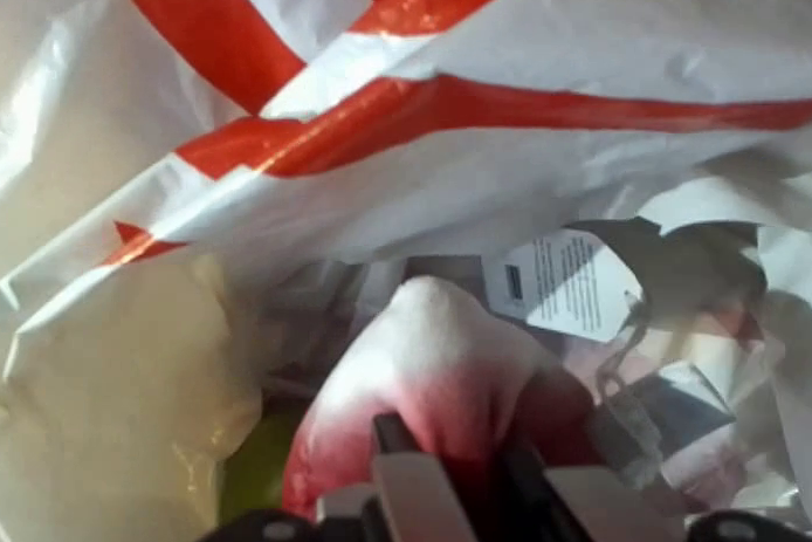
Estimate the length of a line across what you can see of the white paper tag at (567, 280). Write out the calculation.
Actual size ~ 4.6 cm
Edges: (482, 260), (641, 298)
Apparent size = sqrt((641 - 482)**2 + (298 - 260)**2) = 163 px
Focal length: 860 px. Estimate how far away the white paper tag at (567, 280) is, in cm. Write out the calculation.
Depth = focal length * actual size / apparent size = 860 * 4.6 / 163 = 24.3 cm
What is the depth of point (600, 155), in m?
0.171
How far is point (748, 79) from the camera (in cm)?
13.2
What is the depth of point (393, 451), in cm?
14.5
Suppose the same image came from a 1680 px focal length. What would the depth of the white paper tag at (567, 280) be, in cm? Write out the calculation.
Depth = focal length * actual size / apparent size = 1680 * 4.6 / 163 = 47.4 cm
